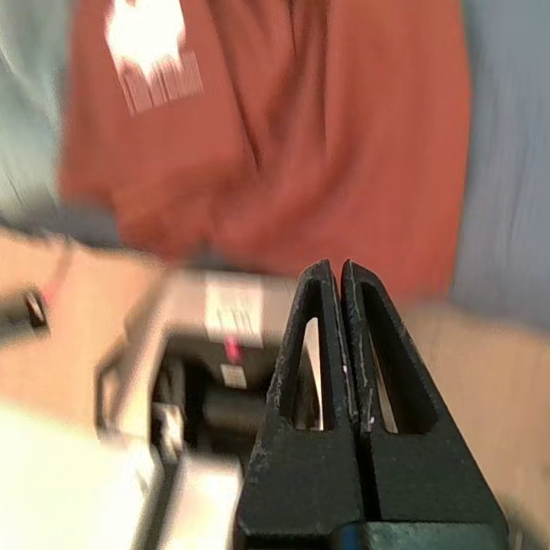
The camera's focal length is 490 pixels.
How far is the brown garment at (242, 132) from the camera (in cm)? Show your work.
True size ≈ 36.0 cm
Edges: (67, 117), (466, 152)
Apparent size = √((466 − 67)² + (152 − 117)²) = 401 px
Depth = focal length × true size ÷ apparent size = 490 × 36.0 ÷ 401 = 44.0 cm
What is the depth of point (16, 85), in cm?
48.3
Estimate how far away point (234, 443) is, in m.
0.890
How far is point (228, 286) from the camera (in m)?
0.862
